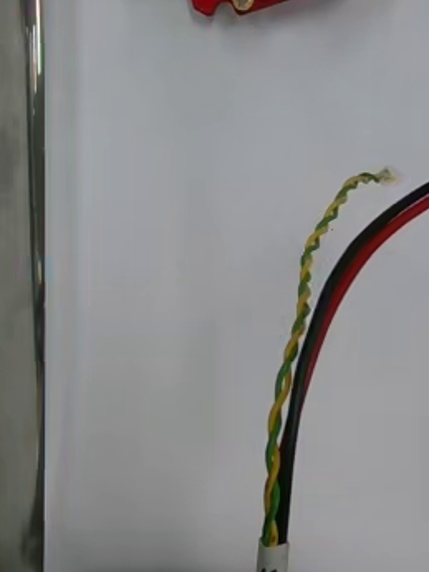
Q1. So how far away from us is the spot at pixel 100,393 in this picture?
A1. approx. 22.9cm

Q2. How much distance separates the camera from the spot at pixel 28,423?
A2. approx. 22.9cm

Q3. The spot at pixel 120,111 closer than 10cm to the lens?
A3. no

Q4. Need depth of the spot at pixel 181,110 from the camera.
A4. approx. 20.9cm

